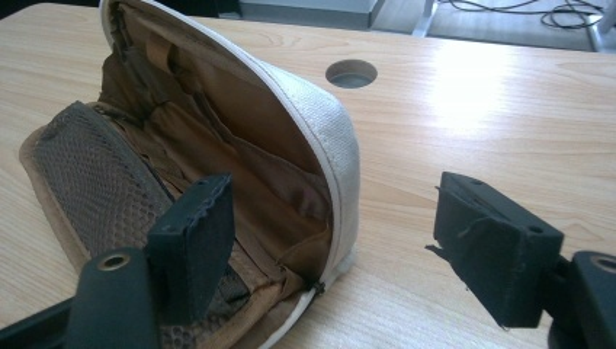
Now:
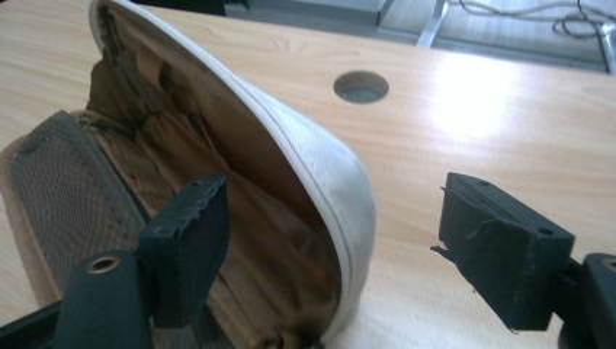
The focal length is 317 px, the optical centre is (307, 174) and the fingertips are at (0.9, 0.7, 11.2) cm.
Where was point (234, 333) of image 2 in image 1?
[243, 273]
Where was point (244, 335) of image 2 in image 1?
[252, 274]
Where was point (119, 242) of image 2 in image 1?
[138, 207]
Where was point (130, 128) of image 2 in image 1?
[138, 119]
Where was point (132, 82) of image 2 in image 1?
[140, 75]
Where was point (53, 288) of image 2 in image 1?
[81, 249]
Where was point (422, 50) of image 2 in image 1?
[410, 38]
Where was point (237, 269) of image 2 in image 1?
[243, 231]
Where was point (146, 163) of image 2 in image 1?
[155, 147]
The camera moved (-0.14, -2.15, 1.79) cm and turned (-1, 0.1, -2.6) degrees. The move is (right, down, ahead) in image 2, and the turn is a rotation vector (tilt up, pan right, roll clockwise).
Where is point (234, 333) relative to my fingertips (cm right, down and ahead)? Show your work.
Match in image 1: (243, 273)
Lens distortion: small
Corrected for the turn = (243, 273) rotated by (1, -0.1, 2.6) degrees = (238, 264)
Parallax in y = 264 - 333 = -69 px
Pixels from centre = 264 - 174 = 90 px
Depth = (focal length * move down - pixels from centre * move ahead) / parallax = (317 * (-2.15) - 90 * 1.79) / (-69) = (-681.55 - 161.1) / (-69) = -842.65 / (-69) = 12.2 cm
Right of the camera = (x - centre x) * depth / focal length = (234 - 307) * 12.2 / 317 = -2.8 cm
Down from the camera = (y - centre y) * depth / focal length = (333 - 174) * 12.2 / 317 = 6.1 cm
From the fingertips = (right, down, depth) - fingertips = (-2.8, 6.1, 12.2) - (0.9, 0.7, 11.2) = (-3.7, 5.4, 1.0) cm
Would closing now pinch that exact spot? no
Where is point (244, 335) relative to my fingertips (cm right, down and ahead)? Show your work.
Match in image 1: (252, 274)
Lens distortion: small
Corrected for the turn = (252, 274) rotated by (1, -0.1, 2.6) degrees = (247, 265)
Parallax in y = 265 - 335 = -70 px
Pixels from centre = 265 - 174 = 91 px
Depth = (focal length * move down - pixels from centre * move ahead) / parallax = (317 * (-2.15) - 91 * 1.79) / (-70) = (-681.55 - 162.89) / (-70) = -844.44 / (-70) = 12.1 cm
Right of the camera = (x - centre x) * depth / focal length = (244 - 307) * 12.1 / 317 = -2.4 cm
Down from the camera = (y - centre y) * depth / focal length = (335 - 174) * 12.1 / 317 = 6.1 cm
From the fingertips = (right, down, depth) - fingertips = (-2.4, 6.1, 12.1) - (0.9, 0.7, 11.2) = (-3.3, 5.4, 0.9) cm
Would closing now pinch that exact spot? no
